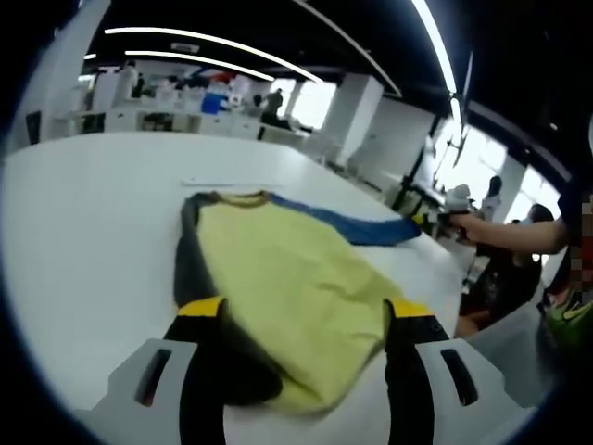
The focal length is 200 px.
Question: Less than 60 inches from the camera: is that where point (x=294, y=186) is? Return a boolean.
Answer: true

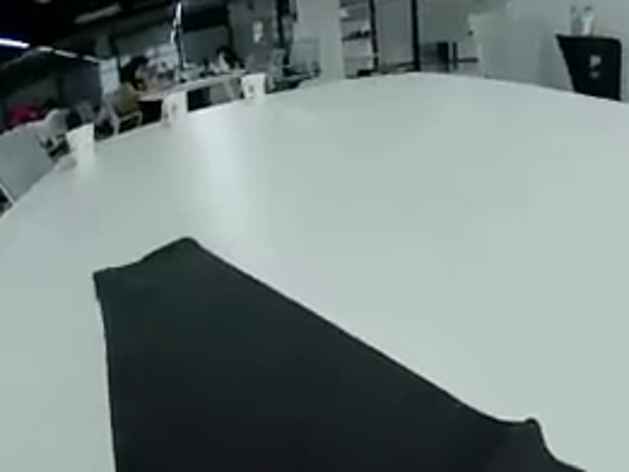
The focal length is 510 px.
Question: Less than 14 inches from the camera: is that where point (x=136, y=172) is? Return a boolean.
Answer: false

